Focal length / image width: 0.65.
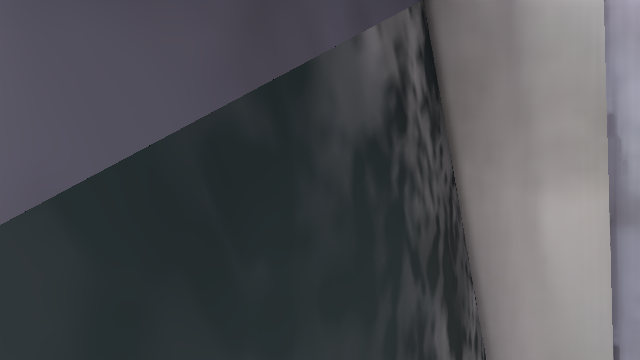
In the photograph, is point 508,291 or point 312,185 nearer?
point 312,185

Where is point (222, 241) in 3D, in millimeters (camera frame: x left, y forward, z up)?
(20, 85, -12)

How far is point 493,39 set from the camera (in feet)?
0.900

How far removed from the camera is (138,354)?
2.58 inches

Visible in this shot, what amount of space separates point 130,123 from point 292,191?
50 mm

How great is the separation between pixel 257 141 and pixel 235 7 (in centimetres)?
3.1

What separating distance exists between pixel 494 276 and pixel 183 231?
1.097 ft

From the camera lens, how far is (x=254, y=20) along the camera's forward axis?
0.333 feet

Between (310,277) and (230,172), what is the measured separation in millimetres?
42

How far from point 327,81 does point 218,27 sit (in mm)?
52

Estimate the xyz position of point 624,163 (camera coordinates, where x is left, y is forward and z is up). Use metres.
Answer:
(-0.267, 0.368, 0.014)

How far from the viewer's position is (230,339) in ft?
0.277

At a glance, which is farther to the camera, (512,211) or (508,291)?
(508,291)

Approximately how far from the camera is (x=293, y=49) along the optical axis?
0.385 ft

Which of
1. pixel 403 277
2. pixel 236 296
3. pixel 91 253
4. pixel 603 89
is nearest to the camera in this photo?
pixel 91 253

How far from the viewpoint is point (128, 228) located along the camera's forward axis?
6.6 cm

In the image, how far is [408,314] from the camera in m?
0.191

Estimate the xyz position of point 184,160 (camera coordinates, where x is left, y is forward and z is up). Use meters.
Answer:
(0.025, 0.077, 0.004)

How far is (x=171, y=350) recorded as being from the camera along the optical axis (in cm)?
7.1

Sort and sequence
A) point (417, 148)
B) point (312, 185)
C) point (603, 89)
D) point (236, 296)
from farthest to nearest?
point (603, 89)
point (417, 148)
point (312, 185)
point (236, 296)

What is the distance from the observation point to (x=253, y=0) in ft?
0.334

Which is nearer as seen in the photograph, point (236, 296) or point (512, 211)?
point (236, 296)

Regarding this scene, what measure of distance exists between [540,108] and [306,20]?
8.59 inches
